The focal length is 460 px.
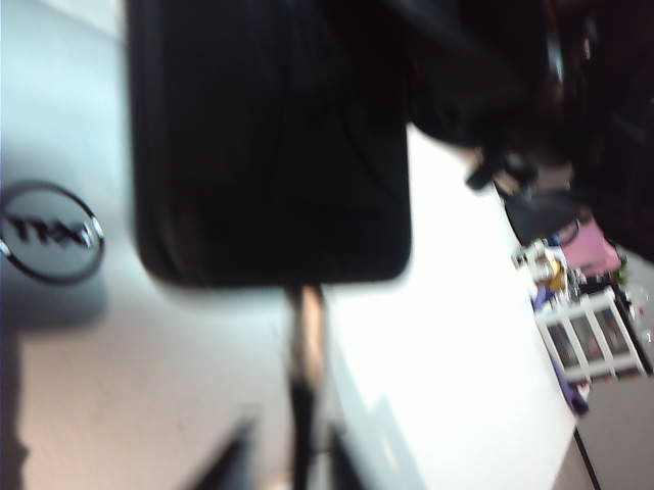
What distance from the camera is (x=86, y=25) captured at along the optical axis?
0.23m

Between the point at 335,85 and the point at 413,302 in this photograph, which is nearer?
the point at 335,85

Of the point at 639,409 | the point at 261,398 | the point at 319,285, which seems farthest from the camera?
the point at 639,409

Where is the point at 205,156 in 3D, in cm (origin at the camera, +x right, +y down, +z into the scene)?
(-2.3, -1.6, 8.3)

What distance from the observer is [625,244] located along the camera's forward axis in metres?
0.21

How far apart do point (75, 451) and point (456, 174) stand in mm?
883

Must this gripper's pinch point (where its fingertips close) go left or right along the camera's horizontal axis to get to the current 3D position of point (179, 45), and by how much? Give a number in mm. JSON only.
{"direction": "left", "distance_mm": 18}

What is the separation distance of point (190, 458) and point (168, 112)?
0.16m

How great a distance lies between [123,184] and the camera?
212 mm

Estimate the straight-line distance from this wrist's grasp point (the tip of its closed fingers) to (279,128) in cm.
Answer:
6.3

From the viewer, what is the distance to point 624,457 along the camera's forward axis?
3399 mm

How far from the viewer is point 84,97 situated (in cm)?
21.1

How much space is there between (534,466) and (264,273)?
68.7 centimetres

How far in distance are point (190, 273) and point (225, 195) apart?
0.052ft

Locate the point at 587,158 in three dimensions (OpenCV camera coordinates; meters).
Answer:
(0.117, -0.041, 0.217)

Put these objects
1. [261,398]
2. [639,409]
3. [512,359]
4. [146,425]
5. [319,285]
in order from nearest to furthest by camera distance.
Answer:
[319,285] < [146,425] < [261,398] < [512,359] < [639,409]

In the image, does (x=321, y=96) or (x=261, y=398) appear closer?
(x=321, y=96)

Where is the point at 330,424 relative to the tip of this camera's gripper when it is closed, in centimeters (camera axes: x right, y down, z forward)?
(0.6, 7.0, 18.6)

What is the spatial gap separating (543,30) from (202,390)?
18.7 centimetres

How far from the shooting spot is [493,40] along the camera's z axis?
0.13 m

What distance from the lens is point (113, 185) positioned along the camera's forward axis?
207 mm

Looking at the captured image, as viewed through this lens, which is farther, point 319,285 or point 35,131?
point 35,131

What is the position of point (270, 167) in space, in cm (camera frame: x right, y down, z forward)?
(-1.3, -1.6, 9.4)

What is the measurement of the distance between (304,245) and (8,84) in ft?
0.53

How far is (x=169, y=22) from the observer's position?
0.08 meters

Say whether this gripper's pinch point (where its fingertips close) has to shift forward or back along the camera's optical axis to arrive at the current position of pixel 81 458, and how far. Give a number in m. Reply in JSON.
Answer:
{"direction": "forward", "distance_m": 0.061}

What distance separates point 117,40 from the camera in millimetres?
242
